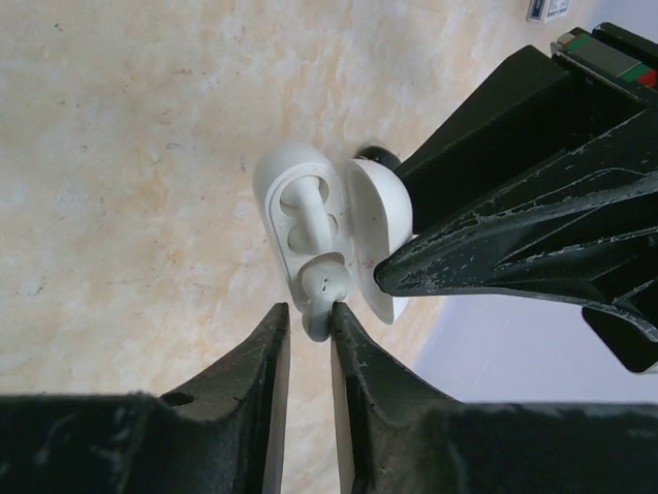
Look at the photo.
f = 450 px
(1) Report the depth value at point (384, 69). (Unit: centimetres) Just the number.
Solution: 34.9
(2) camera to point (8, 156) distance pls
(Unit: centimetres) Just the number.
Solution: 19.0
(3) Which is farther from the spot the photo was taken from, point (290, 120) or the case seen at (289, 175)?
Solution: point (290, 120)
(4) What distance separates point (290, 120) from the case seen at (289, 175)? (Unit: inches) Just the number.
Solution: 7.6
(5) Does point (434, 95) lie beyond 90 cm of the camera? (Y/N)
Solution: N
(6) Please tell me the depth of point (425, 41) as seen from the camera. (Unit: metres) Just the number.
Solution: 0.372
